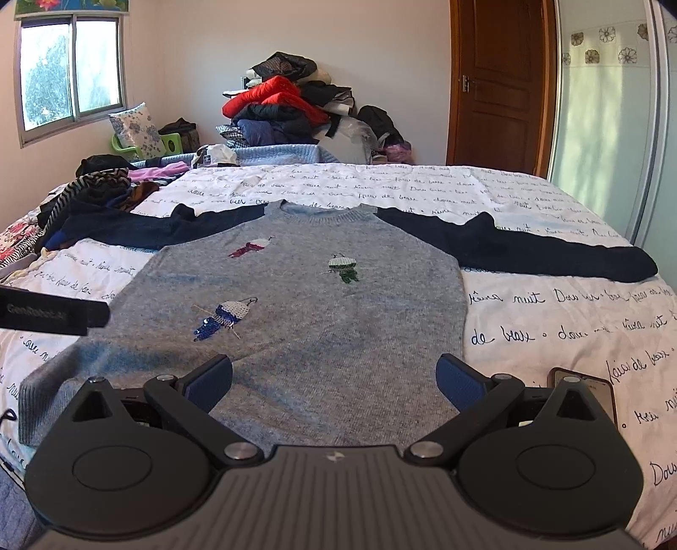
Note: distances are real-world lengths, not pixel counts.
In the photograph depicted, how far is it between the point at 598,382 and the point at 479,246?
0.259m

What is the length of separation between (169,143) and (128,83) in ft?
2.590

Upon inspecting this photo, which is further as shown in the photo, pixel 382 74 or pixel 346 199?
pixel 382 74

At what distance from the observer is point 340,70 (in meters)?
2.168

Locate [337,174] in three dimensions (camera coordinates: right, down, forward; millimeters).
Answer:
(4, -281, 786)

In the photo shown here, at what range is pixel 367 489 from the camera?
0.046 m

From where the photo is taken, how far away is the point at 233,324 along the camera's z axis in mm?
309

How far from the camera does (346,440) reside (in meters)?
0.199

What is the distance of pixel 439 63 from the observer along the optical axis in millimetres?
2022

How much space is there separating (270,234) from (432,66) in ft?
8.049

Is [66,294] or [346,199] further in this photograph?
[346,199]

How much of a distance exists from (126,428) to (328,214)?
0.498 m

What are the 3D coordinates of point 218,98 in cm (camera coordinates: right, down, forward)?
(-105.9, -167.2, 239.4)

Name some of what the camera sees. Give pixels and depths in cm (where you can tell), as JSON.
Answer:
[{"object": "wooden door", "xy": [499, 84], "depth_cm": 199.1}, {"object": "phone", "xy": [592, 389]}]

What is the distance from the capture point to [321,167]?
2.781ft

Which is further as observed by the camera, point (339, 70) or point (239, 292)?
point (339, 70)

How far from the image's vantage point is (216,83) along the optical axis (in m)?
2.311

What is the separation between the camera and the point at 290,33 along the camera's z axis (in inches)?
79.46
